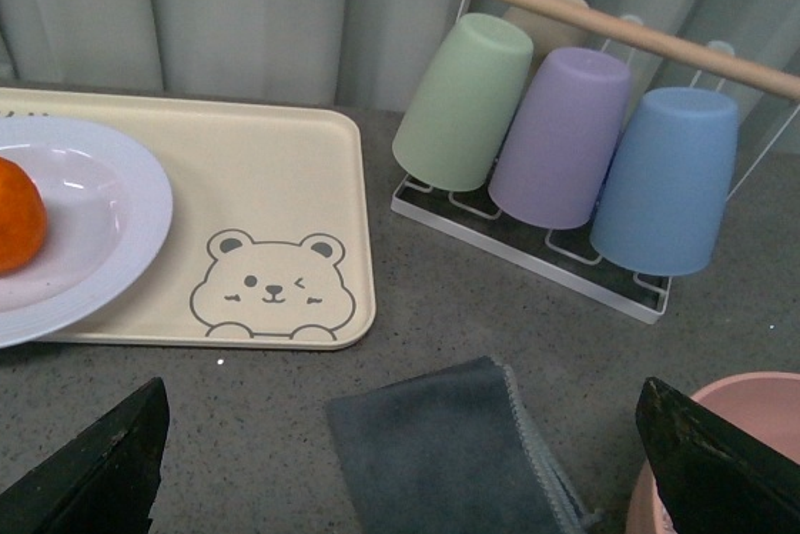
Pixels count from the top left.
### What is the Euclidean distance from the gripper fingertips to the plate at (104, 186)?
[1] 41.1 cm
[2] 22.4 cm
1

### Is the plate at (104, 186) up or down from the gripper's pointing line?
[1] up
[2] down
2

